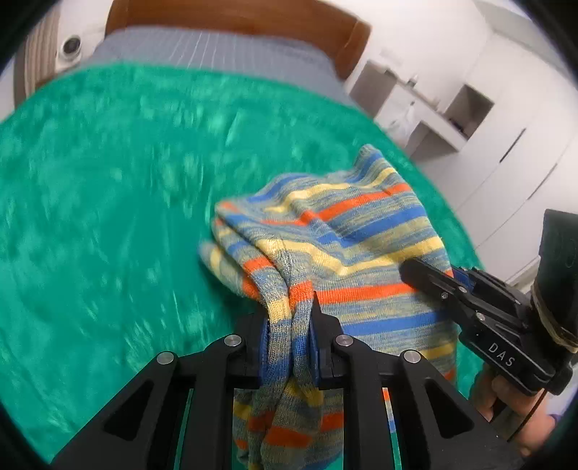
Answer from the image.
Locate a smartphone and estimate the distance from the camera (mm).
The camera can't see the smartphone from here.
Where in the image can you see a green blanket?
108,217
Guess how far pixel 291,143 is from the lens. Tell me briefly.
Around 420 mm.
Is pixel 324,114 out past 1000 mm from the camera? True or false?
False
